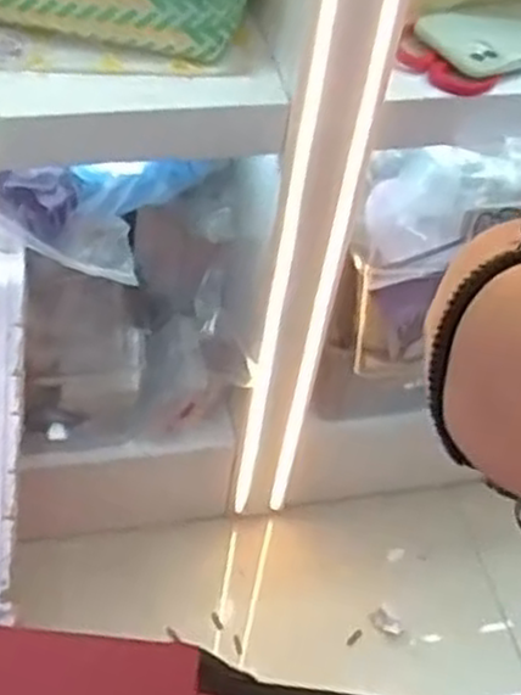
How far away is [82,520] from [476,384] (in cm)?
90.2

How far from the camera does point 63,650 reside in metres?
0.47

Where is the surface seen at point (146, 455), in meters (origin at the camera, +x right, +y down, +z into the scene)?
(-0.125, 0.116, 1.007)

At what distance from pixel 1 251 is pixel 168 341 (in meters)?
0.30

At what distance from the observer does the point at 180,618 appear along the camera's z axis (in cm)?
144.6

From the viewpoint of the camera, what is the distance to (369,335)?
2.798ft

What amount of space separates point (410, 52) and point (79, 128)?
26.6cm

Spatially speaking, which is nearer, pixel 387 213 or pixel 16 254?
pixel 16 254

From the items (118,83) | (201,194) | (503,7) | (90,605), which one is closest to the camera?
(118,83)

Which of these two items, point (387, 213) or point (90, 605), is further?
point (90, 605)

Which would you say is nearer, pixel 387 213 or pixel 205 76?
pixel 205 76

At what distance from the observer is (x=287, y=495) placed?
1.13 metres

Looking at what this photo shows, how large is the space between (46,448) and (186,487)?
18.2cm

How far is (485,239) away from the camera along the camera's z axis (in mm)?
370

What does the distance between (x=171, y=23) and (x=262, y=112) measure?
0.09m

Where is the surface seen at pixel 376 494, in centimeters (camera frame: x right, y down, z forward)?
(14.0, 17.6, 114.3)

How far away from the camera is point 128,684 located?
46.8cm

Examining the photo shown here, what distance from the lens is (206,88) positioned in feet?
2.16

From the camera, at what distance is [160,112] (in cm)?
64.3

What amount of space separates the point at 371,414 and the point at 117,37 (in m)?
0.54

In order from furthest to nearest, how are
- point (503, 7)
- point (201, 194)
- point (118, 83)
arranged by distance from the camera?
point (201, 194) → point (503, 7) → point (118, 83)

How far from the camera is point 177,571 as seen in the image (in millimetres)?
1438

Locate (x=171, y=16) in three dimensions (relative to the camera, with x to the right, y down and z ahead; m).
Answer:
(-0.066, -0.243, 0.647)
